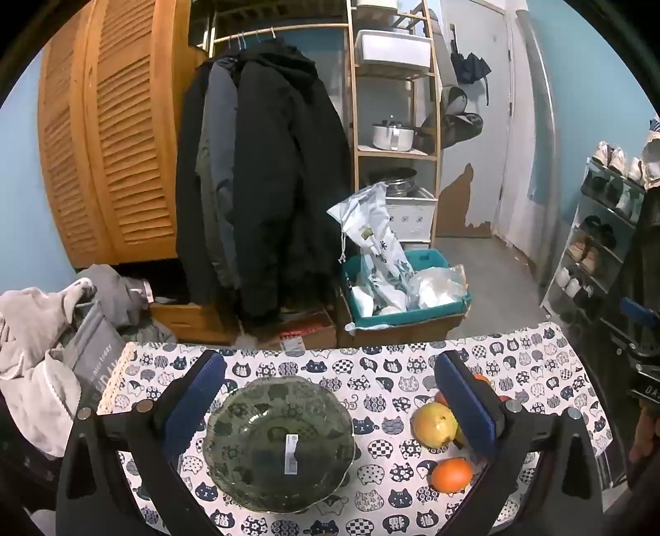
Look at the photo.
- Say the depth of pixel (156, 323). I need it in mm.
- Depth: 844 millimetres.
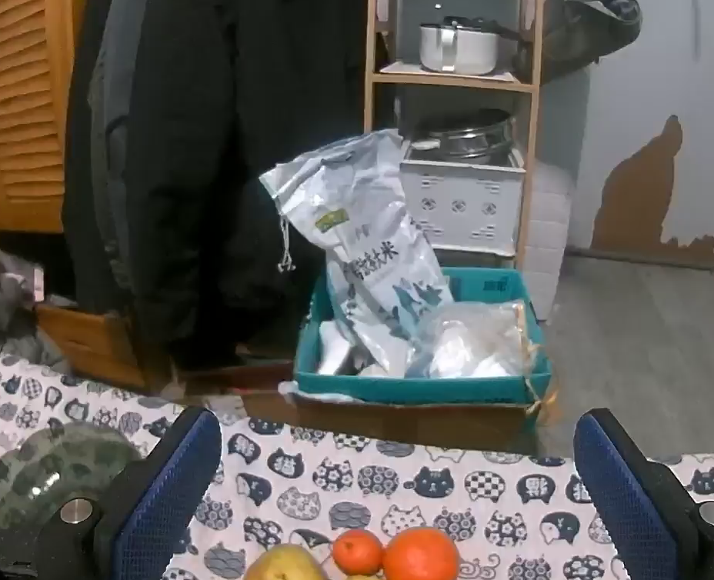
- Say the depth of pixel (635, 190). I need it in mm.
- Depth: 1462 millimetres.
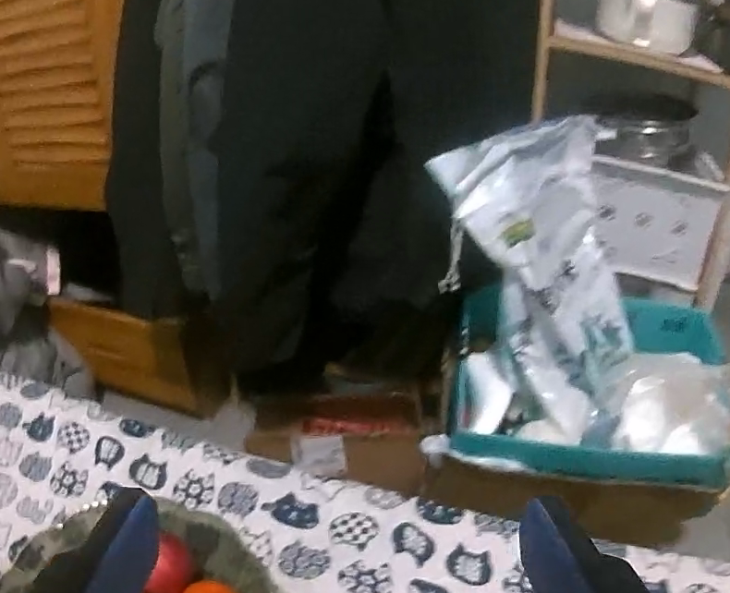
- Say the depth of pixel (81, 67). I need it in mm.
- Depth: 683 millimetres.
